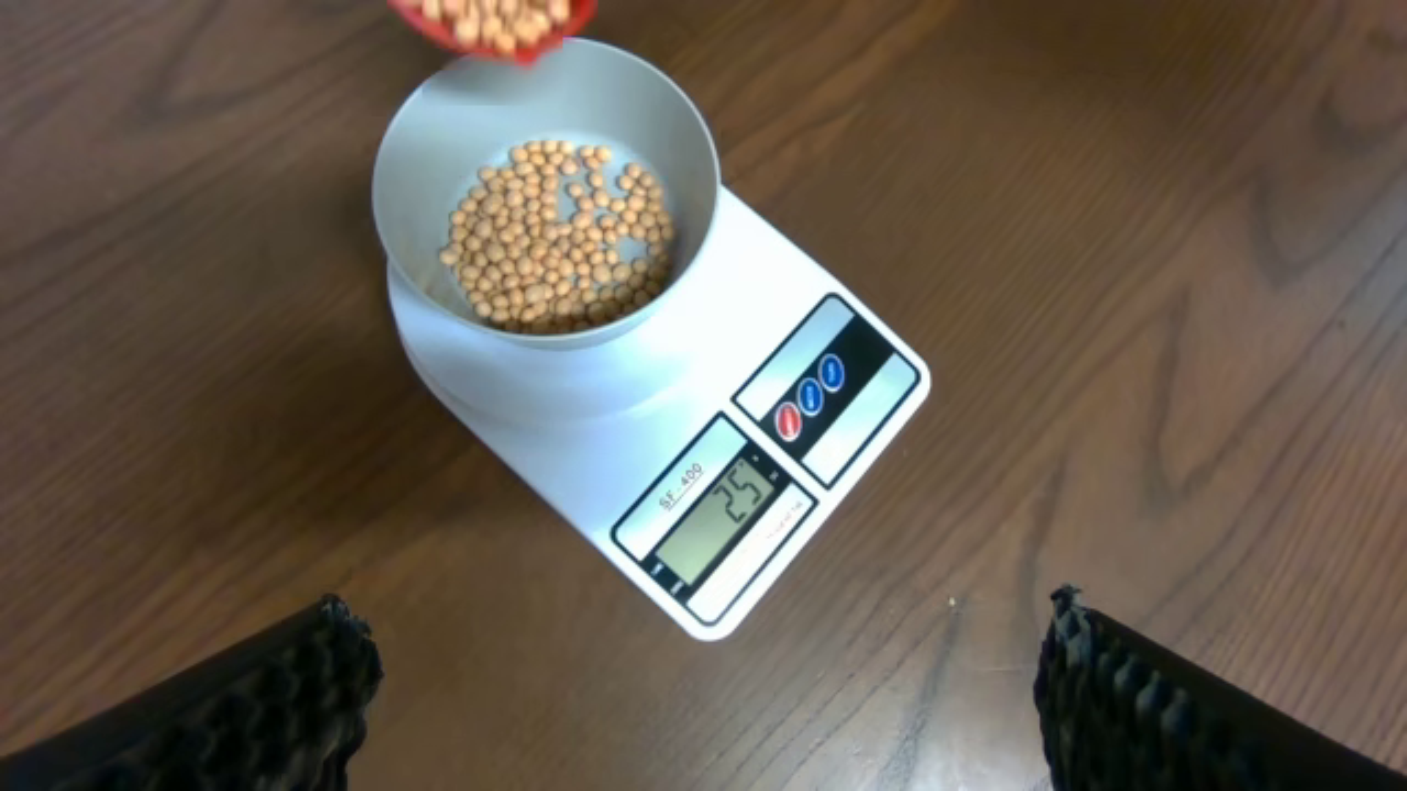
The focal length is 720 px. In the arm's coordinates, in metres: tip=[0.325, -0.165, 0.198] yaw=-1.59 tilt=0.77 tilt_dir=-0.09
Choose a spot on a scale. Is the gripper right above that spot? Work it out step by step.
Scale: at (638, 440)
Where the gripper would land: (671, 631)
Gap right in the picture ≈ -0.015 m
Gap up in the picture ≈ 0.074 m
Picture right, in the arm's axes = (cos(yaw), sin(yaw)) = (cos(-1.59), sin(-1.59)) = (-0.019, -1.000)
Picture up, in the arm's axes = (-sin(yaw), cos(yaw)) = (1.000, -0.019)
Move = gap right × picture right + gap up × picture up = -0.015 × (-0.019, -1.000) + 0.074 × (1.000, -0.019) = (0.074, 0.014) m
Target = tip + move = (0.325, -0.165) + (0.074, 0.014) = (0.399, -0.151) m
Distance to move = √(0.074² + 0.014²) = 0.075 m
Lined up (within 0.02 m)? 0.075 ≥ 0.02, so no
